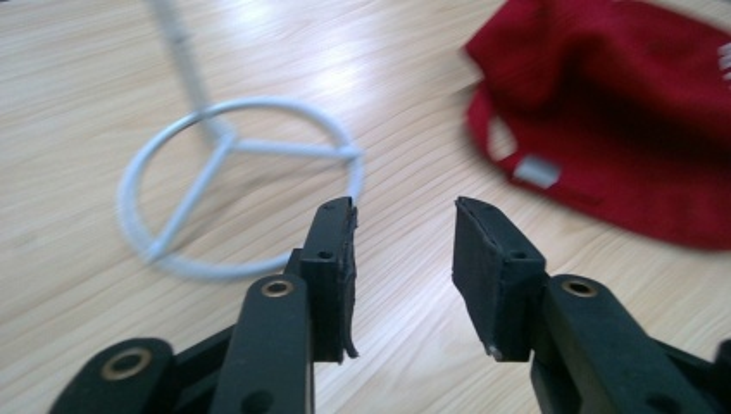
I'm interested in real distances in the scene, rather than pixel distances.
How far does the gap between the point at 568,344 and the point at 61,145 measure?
296 millimetres

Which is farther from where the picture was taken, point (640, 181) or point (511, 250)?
point (640, 181)

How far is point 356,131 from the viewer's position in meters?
0.253

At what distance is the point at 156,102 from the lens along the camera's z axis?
0.266m

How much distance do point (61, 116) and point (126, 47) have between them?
0.088 metres

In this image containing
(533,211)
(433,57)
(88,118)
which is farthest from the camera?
(433,57)

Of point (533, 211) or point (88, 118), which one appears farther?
point (88, 118)

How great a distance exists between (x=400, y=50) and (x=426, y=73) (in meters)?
0.036

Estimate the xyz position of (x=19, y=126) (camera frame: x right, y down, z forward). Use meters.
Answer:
(-0.230, -0.054, 0.247)

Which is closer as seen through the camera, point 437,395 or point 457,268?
point 457,268

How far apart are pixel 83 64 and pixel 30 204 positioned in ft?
0.459

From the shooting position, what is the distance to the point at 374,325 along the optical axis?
17.5 centimetres

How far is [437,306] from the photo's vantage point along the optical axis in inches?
7.12

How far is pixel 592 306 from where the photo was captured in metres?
0.064

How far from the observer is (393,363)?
0.541ft

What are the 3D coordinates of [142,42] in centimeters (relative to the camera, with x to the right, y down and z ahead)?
(-18.8, -13.9, 31.2)

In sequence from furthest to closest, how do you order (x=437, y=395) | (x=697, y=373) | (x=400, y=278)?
1. (x=400, y=278)
2. (x=437, y=395)
3. (x=697, y=373)

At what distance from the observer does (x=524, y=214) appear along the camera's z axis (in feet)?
0.705

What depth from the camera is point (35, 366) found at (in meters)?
0.160

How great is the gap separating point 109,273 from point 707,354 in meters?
0.287

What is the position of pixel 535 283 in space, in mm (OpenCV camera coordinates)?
(34, 15, 74)

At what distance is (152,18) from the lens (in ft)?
1.106
